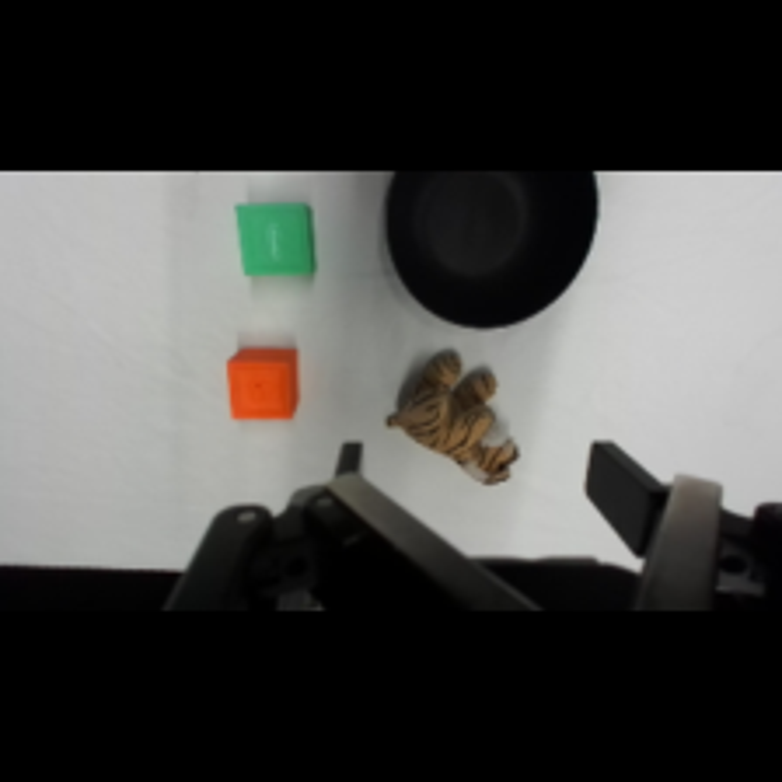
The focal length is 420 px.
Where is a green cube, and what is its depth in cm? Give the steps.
Pixel: (277, 239)
Edges: (242, 239), (312, 239)
Span in pixels = 312 - 242 = 70 px
Physical span ≈ 5.6 cm
Depth = focal length × physical span / span in pixels = 420 × 5.6 / 70 = 33.6 cm
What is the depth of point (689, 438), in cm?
49.3
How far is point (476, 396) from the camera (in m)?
0.43
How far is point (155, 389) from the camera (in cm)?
42.7
